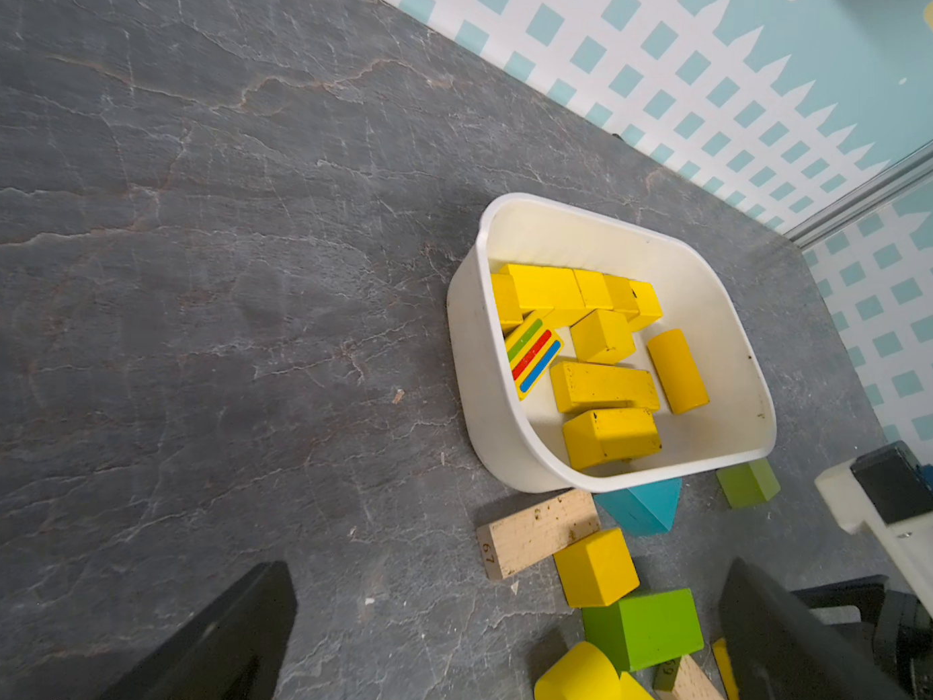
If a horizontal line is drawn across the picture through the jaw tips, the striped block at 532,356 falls above it.
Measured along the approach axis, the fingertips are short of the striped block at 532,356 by 17.0 centimeters.
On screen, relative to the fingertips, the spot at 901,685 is lower.
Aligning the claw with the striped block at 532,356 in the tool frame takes 1.8 centimeters right and 4.2 centimeters down.
